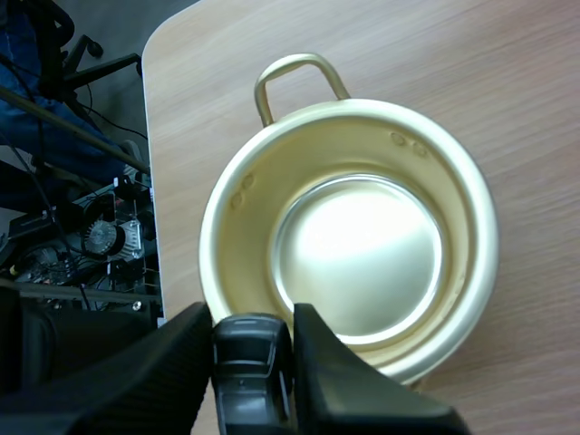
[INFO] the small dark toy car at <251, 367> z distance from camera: 103 millimetres
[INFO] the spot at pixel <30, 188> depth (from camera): 1373 millimetres
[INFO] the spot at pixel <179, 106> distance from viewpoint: 357 millimetres
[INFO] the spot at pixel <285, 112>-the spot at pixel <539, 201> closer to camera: The spot at pixel <539, 201>
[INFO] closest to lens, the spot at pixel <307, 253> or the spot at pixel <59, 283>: The spot at pixel <307, 253>
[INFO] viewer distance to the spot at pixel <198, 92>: 352 millimetres
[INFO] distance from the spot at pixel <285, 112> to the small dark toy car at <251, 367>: 247 millimetres
